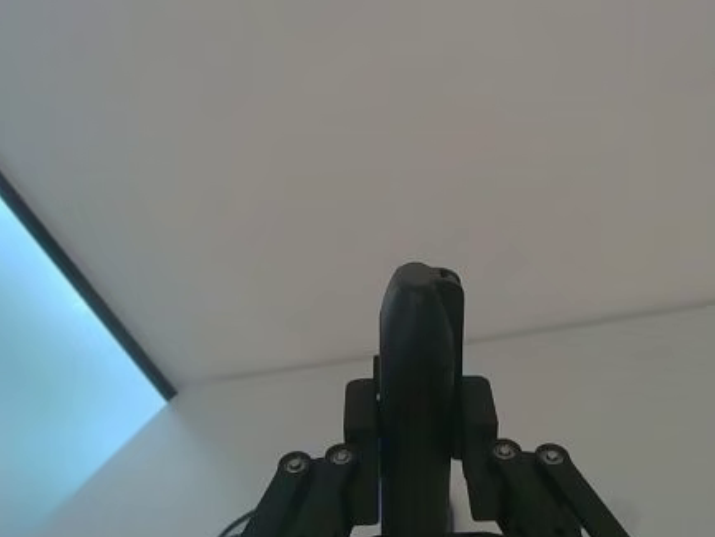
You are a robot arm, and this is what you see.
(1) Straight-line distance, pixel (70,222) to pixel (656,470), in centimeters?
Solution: About 78.2 cm apart.
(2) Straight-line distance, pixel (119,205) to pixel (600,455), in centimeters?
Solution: About 63.4 cm apart.
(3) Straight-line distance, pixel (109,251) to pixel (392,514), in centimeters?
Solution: About 81.1 cm apart.
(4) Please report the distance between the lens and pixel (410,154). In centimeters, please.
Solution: Estimated at 57.9 cm.
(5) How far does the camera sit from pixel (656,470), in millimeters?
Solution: Close to 401 mm.
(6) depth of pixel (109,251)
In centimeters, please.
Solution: Around 89.0 cm.
